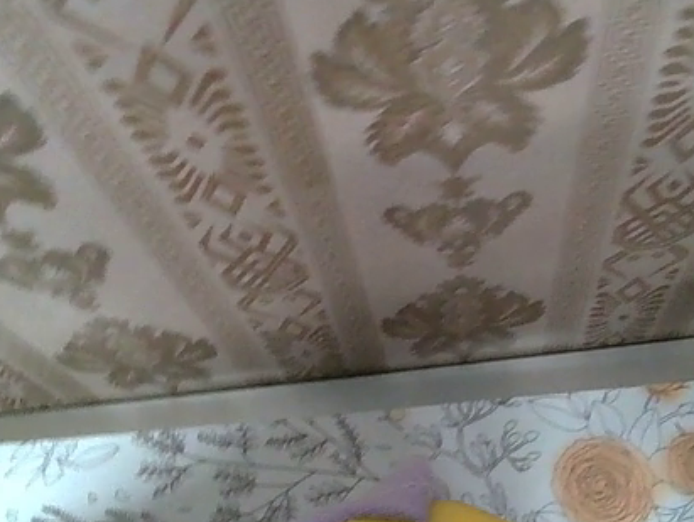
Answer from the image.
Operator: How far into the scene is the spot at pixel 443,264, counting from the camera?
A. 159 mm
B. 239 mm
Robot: B
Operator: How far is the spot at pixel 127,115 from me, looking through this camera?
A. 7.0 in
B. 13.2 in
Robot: A
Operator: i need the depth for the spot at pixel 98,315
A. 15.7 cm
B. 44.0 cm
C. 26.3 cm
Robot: C
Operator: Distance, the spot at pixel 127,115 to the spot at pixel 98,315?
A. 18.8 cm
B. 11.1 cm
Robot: B
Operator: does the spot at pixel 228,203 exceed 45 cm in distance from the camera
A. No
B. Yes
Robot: A
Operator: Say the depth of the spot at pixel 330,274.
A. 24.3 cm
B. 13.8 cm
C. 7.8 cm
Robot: A
